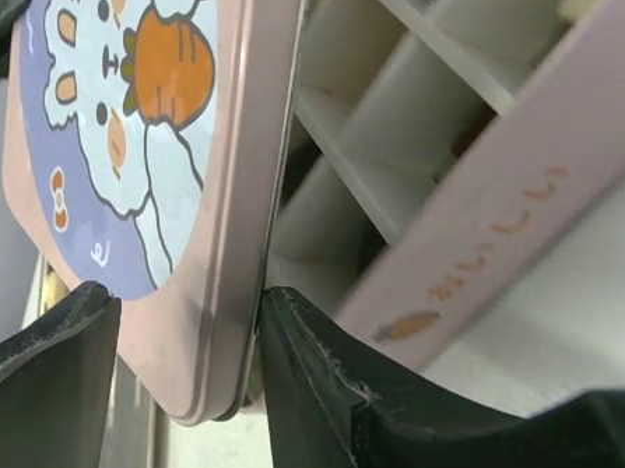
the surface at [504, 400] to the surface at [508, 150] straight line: 3.4 inches
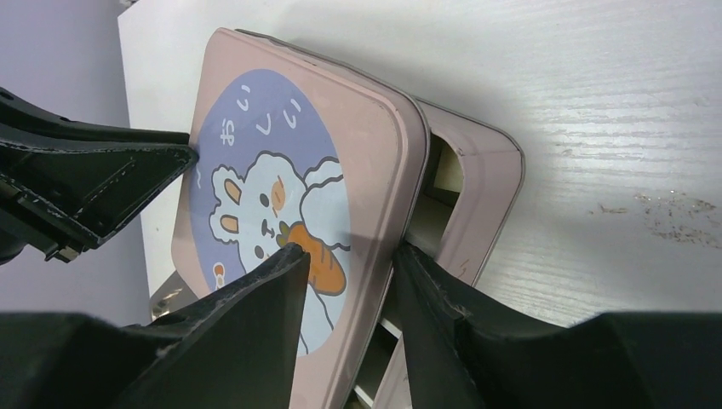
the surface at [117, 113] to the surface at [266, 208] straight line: 19.3 inches
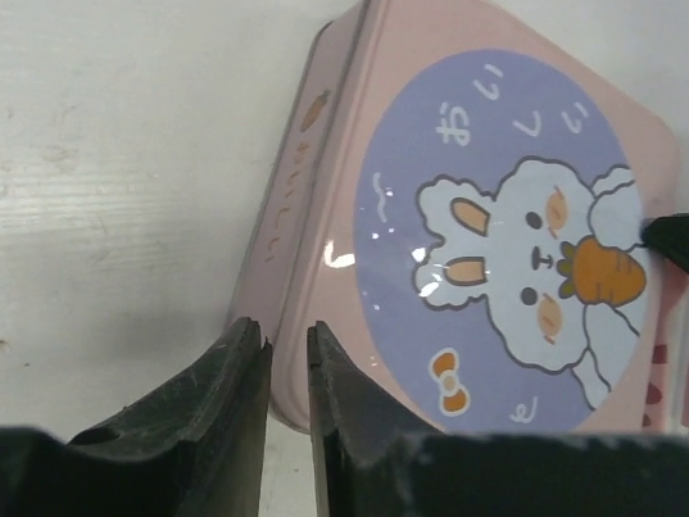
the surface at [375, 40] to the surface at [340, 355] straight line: 5.4 inches
